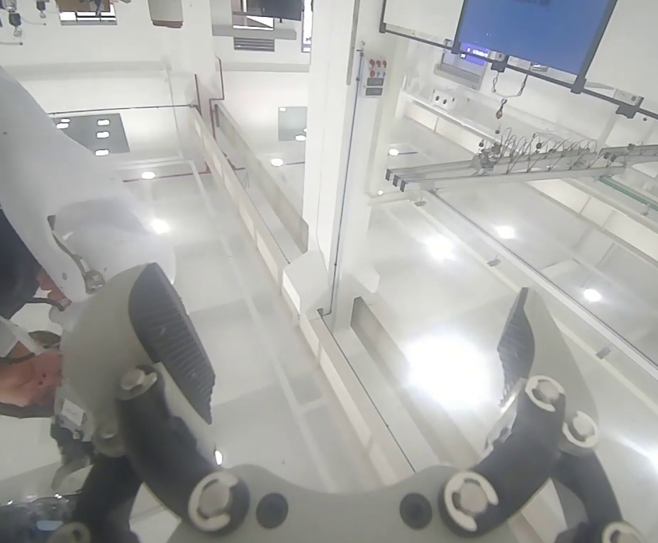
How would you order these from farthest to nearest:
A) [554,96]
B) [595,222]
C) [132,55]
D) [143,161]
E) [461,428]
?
[143,161] > [132,55] > [595,222] > [554,96] > [461,428]

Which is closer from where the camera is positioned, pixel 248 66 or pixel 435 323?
pixel 435 323

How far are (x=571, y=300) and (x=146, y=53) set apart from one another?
26.260 feet

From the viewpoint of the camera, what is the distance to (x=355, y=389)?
15.784 ft

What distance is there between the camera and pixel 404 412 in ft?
14.96

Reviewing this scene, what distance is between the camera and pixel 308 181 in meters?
5.40

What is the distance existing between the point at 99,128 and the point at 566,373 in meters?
8.37

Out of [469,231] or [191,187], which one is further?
[191,187]

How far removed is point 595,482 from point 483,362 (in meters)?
4.88

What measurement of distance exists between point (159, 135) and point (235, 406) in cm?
566.4

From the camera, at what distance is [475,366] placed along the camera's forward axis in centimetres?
438.7

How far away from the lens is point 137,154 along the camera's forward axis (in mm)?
7170

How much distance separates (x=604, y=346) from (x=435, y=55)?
15.255 ft

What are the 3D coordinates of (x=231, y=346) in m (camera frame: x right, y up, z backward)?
(-1.547, -1.201, -5.472)

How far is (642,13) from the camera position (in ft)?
6.40

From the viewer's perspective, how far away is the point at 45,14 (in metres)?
5.24

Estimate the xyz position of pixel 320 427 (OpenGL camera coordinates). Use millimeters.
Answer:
(-130, -2274, -4922)

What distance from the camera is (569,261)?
4.80 meters

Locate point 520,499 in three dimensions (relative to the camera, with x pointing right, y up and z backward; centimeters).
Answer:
(3.6, -4.4, -6.0)

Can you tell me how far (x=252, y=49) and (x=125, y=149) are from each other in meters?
3.23

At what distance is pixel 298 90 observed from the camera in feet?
22.76

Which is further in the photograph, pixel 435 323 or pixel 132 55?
pixel 132 55

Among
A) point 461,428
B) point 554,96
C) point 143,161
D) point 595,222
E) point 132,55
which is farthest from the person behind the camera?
point 143,161
